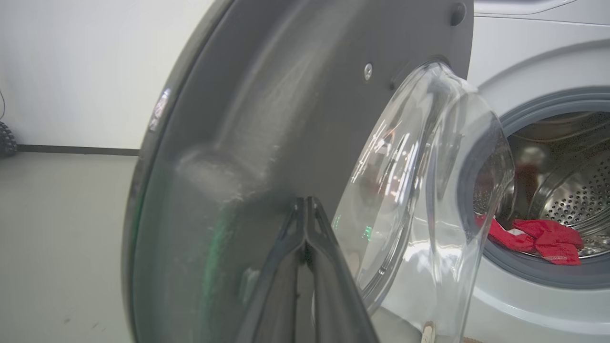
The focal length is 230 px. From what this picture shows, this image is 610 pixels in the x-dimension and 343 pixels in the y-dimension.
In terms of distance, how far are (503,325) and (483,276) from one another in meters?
0.113

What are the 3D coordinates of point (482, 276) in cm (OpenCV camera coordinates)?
(36.7, 19.0, 47.3)

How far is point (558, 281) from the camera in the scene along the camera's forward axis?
403 mm

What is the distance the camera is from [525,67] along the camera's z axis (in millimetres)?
334

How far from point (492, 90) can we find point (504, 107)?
38 millimetres

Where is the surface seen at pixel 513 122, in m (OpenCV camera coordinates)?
(0.348, -0.105, 0.378)

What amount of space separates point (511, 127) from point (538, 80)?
0.253 ft

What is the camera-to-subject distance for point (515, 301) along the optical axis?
1.458ft

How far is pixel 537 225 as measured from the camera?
463 mm

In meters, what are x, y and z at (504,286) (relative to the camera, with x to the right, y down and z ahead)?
(0.398, 0.204, 0.452)

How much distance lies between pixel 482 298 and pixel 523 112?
0.375 m

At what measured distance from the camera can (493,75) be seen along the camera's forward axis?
0.355m

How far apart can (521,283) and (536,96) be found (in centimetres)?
34.6

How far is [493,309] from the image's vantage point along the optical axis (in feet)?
1.541

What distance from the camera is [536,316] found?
42.5cm

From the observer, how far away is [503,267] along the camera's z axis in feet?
1.481

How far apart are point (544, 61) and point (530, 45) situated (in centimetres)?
3.5

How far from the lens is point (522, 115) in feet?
1.212
